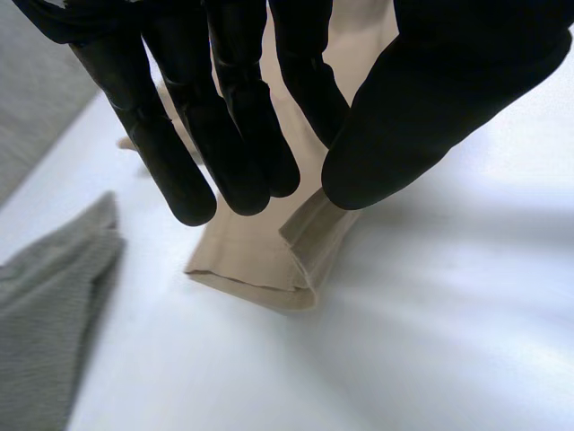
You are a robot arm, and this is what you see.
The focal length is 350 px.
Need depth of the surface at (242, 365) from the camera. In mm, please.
The depth is 262 mm.
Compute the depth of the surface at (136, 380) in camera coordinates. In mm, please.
296 mm.
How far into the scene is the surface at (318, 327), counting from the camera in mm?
Around 253 mm.
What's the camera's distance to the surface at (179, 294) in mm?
Depth: 323 mm.
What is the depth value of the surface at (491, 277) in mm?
Around 229 mm.
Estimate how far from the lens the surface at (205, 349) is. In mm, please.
That's 282 mm.
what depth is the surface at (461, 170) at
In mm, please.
I'd estimate 275 mm.
